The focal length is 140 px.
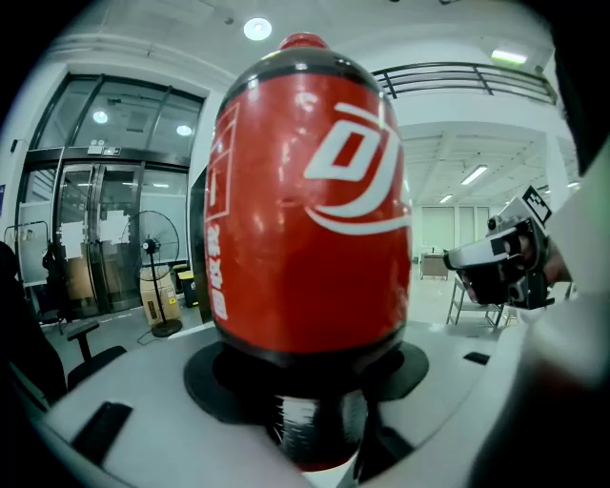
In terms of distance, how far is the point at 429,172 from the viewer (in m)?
2.526

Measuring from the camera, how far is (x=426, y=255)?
3507 millimetres

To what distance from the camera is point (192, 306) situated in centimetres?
188.8

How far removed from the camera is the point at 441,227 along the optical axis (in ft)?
13.556

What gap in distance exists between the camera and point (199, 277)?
0.327 metres

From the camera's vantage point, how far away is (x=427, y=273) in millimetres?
3499

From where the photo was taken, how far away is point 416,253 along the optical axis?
4720mm

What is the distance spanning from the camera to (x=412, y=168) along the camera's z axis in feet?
8.295

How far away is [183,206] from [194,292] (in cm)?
167.6

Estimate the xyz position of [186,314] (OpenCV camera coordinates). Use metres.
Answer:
(-1.812, 1.029, 1.662)

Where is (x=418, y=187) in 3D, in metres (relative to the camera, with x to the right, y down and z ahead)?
(3.197, -1.675, 3.370)

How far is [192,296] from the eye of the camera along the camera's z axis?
1.900 metres

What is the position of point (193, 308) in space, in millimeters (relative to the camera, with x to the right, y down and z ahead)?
(-1817, 1009, 1852)

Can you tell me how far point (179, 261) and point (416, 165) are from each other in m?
5.179

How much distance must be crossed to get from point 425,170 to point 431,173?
27.1 centimetres
